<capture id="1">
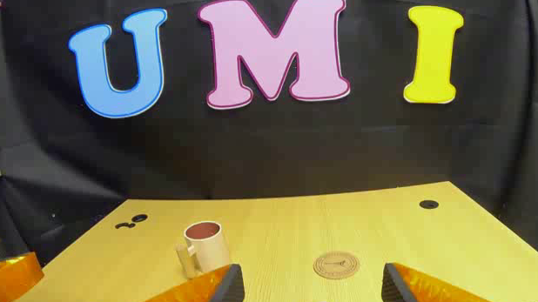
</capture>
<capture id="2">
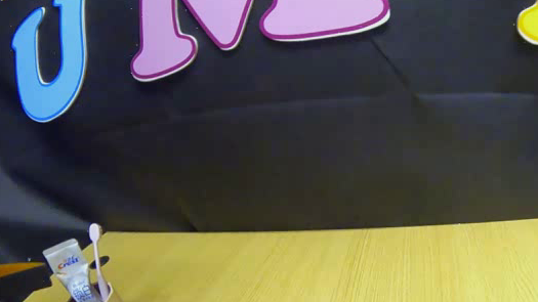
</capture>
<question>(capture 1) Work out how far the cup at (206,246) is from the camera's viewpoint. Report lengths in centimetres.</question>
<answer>47.9 centimetres</answer>
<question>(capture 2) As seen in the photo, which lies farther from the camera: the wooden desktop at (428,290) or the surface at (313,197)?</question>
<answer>the surface at (313,197)</answer>
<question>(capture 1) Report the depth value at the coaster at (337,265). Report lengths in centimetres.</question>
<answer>49.5 centimetres</answer>
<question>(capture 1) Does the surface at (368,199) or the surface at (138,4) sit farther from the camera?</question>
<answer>the surface at (368,199)</answer>
